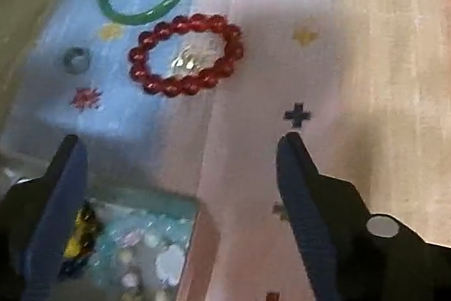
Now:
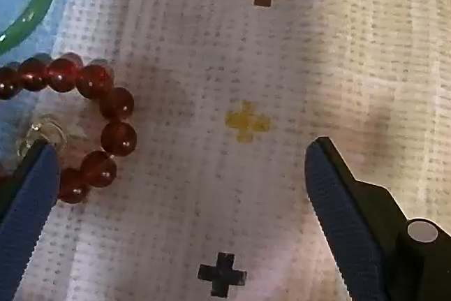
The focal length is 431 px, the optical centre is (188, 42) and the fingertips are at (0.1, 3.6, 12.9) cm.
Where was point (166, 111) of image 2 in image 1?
[259, 35]
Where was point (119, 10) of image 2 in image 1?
out of view
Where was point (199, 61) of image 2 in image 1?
[275, 8]
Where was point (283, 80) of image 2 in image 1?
[322, 14]
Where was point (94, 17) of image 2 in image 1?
out of view
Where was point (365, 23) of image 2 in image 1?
out of view
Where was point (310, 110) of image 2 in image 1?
[339, 30]
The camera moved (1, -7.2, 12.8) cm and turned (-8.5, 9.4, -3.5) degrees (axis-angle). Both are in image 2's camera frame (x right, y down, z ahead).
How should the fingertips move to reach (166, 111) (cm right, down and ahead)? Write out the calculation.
In image 1: (259, 35)
Lens distortion: small
Corrected for the turn = (259, 35) rotated by (8.5, -9.4, 3.5) degrees = (190, -27)
Parallax in y = -27 - 111 = -138 px
Pixels from centre = -27 - 42 = -69 px
Depth = (focal length * move down - pixels from centre * move ahead) / parallax = (431 * (-7.2) - (-69) * 12.8) / (-138) = (-3103.2 - (-883.2)) / (-138) = -2220 / (-138) = 16.1 cm
Right of the camera = (x - centre x) * depth / focal length = (166 - 188) * 16.1 / 431 = -0.8 cm
Down from the camera = (y - centre y) * depth / focal length = (111 - 42) * 16.1 / 431 = 2.6 cm
Offset = (right, down, depth) - fingertips = (-0.8, 2.6, 16.1) - (0.1, 3.6, 12.9) = (-0.9, -1.0, 3.2) cm
If I closed now, would that point be between the fingertips? no
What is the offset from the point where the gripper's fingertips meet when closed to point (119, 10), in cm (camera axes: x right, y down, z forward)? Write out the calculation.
In image 1: out of view, so can't triangulate
Depth by eye ≈ 17.9 cm
Right of the camera = (x - centre x) * depth / focal length = (119 - 188) * 17.9 / 431 = -2.9 cm
Down from the camera = (y - centre y) * depth / focal length = (10 - 42) * 17.9 / 431 = -1.3 cm
Offset = (right, down, depth) - fingertips = (-2.9, -1.3, 17.9) - (0.1, 3.6, 12.9) = (-3.0, -4.9, 5.0) cm
If I closed now, would that point be between the fingertips? no
